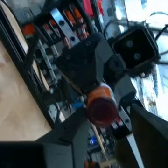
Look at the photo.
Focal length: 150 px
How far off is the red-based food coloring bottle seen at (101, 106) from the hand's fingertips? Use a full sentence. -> The Euclidean distance from the gripper fingertips to the red-based food coloring bottle seen at (101, 106) is 0.018 metres.
